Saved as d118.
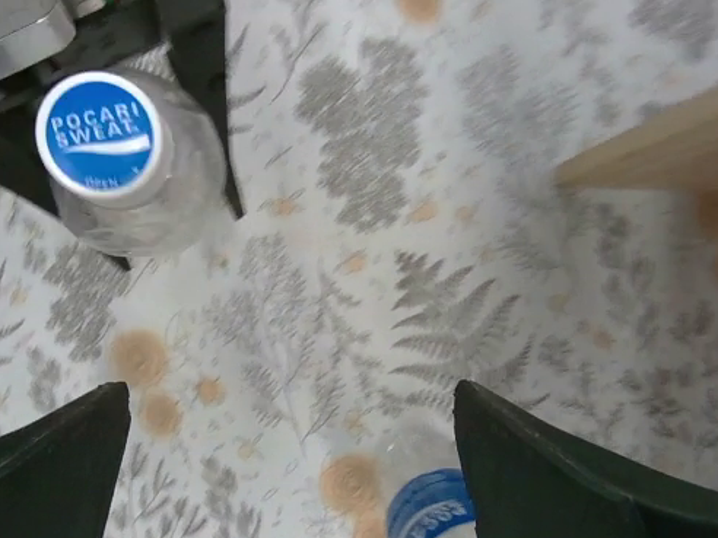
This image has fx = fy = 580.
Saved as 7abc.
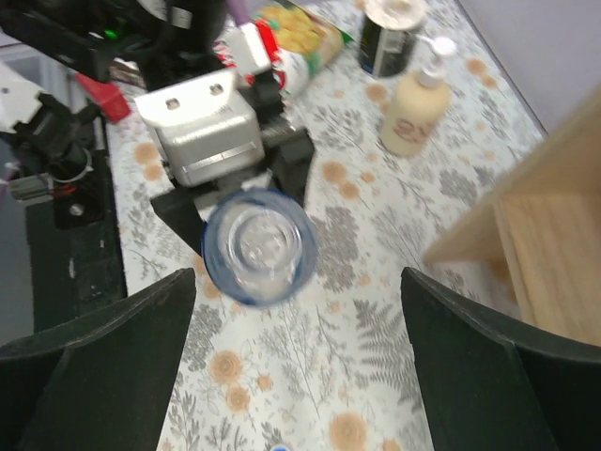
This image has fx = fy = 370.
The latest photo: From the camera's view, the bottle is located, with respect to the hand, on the right.
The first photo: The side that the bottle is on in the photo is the left.
